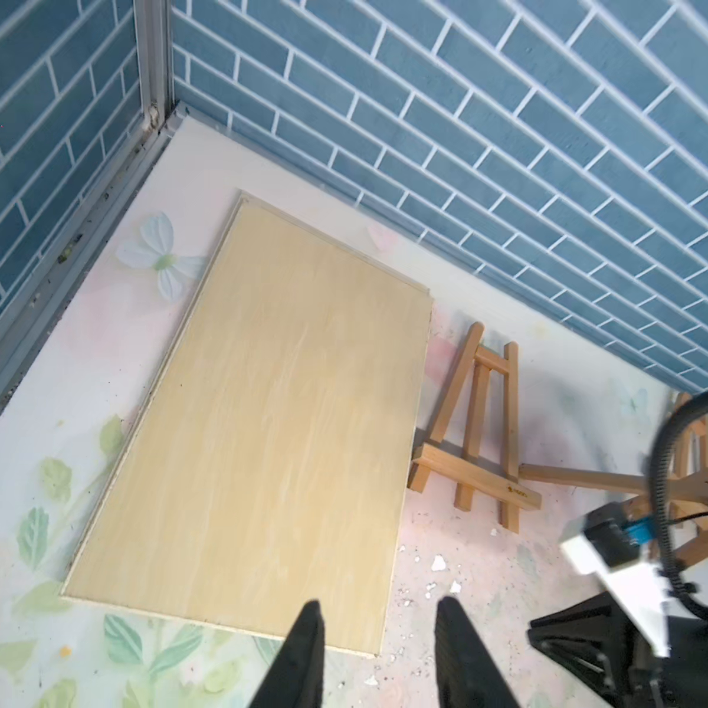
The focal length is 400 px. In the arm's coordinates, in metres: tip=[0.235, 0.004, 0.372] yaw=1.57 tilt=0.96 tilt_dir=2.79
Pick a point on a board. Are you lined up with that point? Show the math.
Board: at (245, 520)
Where the gripper would land if lowered vertically: (218, 576)
Error right in the picture ≈ 0.019 m
Error up in the picture ≈ 0.049 m
Picture right, in the arm's axes = (cos(yaw), sin(yaw)) = (cos(1.57), sin(1.57)) = (0.001, 1.000)
Picture up, in the arm's axes = (-sin(yaw), cos(yaw)) = (-1.000, 0.001)
Move = error right × picture right + error up × picture up = 0.019 × (0.001, 1.000) + 0.049 × (-1.000, 0.001) = (-0.049, 0.019) m
New position = tip + move = (0.235, 0.004) + (-0.049, 0.019) = (0.186, 0.023) m
Distance to move = √((-0.049)² + 0.019²) = 0.053 m
Lined up (within 0.02 m)? 0.053 ≥ 0.02, so no
